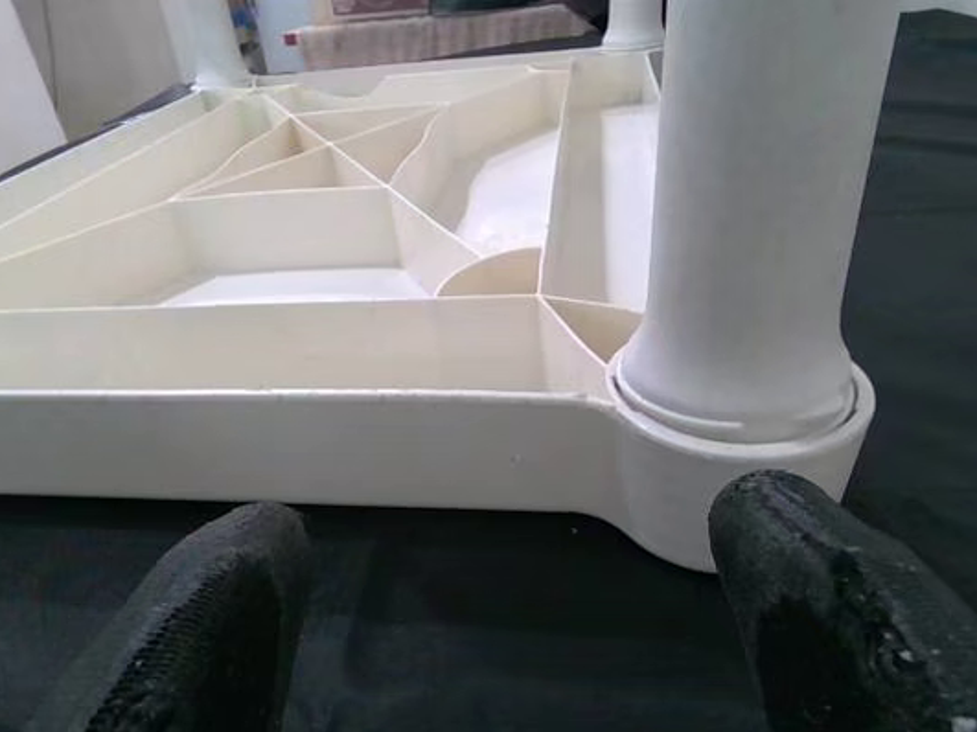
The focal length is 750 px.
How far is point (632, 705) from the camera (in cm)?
14.4
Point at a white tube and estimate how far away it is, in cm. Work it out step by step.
Location: (735, 357)
Edge pixels: (656, 203), (853, 226)
Size in pixels = √((853 − 656)² + (226 − 203)²) = 198 px
Physical size ≈ 3.6 cm
Distance from the camera = focal length × physical size ÷ size in pixels = 750 × 3.6 ÷ 198 = 13.6 cm
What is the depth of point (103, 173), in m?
0.401
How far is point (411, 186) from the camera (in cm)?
35.9
